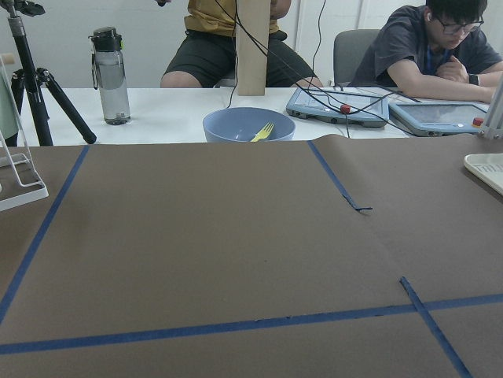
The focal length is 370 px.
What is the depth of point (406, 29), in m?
1.381
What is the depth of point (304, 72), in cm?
146.1
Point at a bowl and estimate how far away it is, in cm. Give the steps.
Location: (233, 124)
Edges: (203, 125), (294, 123)
Span in the image = √((294 − 203)² + (125 − 123)²) = 91 px
True span ≈ 19.6 cm
Depth = focal length × true span / span in the image = 370 × 19.6 / 91 = 79.7 cm
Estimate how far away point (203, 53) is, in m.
1.418
